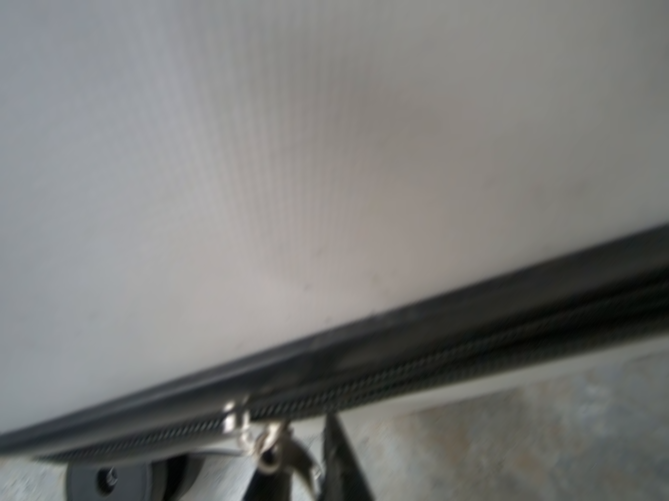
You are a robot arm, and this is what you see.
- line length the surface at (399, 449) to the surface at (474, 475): 4 cm
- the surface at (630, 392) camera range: 15 cm
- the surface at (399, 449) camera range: 15 cm
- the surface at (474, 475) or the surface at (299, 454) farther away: the surface at (474, 475)
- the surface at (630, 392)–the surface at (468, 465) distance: 8 cm
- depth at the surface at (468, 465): 14 cm
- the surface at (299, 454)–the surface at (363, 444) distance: 10 cm
